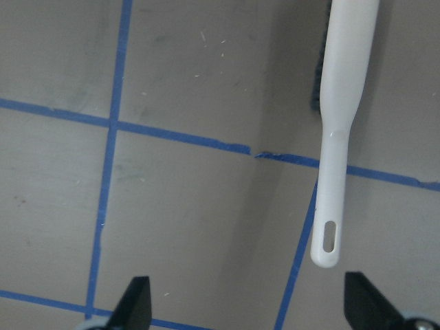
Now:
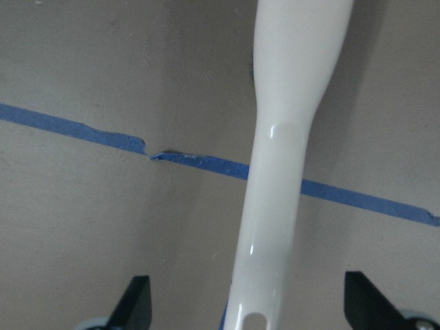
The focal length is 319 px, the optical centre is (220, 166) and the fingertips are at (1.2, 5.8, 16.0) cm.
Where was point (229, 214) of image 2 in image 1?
[299, 188]
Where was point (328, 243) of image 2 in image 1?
[358, 203]
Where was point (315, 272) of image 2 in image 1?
[351, 222]
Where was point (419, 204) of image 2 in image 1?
[411, 175]
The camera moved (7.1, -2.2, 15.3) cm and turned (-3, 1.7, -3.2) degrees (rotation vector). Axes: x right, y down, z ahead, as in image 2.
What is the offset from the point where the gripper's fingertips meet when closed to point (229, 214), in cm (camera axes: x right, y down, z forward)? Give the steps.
Same point in image 1: (299, 188)
Lens distortion: small
With the camera's turn undone = (299, 188) rotated by (3, -1.7, 3.2) degrees = (288, 175)
Shift in x = 288 - 229 = 59 px
Pixels from centre = 288 - 220 = 68 px
Depth = (focal length * move right - pixels from centre * move ahead) / shift = (319 * 7.1 - 68 * 15.3) / 59 = (2264.9 - 1040.4) / 59 = 1224.5 / 59 = 20.8 cm
Right of the camera = (x - centre x) * depth / focal length = (229 - 220) * 20.8 / 319 = 0.6 cm
Down from the camera = (y - centre y) * depth / focal length = (214 - 166) * 20.8 / 319 = 3.1 cm
From the fingertips = (right, down, depth) - fingertips = (0.6, 3.1, 20.8) - (1.2, 5.8, 16.0) = (-0.6, -2.7, 4.8) cm
Would closing now pinch that exact spot? no
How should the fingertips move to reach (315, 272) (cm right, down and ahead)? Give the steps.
Same point in image 1: (351, 222)
Lens distortion: small
With the camera's turn undone = (351, 222) rotated by (3, -1.7, 3.2) degrees = (336, 211)
Shift in y = 211 - 272 = -61 px
Pixels from centre = 211 - 166 = 45 px
Depth = (focal length * move down - pixels from centre * move ahead) / shift = (319 * (-2.2) - 45 * 15.3) / (-61) = (-701.8 - 688.5) / (-61) = -1390.3 / (-61) = 22.8 cm
Right of the camera = (x - centre x) * depth / focal length = (315 - 220) * 22.8 / 319 = 6.8 cm
Down from the camera = (y - centre y) * depth / focal length = (272 - 166) * 22.8 / 319 = 7.6 cm
From the fingertips = (right, down, depth) - fingertips = (6.8, 7.6, 22.8) - (1.2, 5.8, 16.0) = (5.6, 1.8, 6.8) cm
Would closing now pinch that exact spot? no
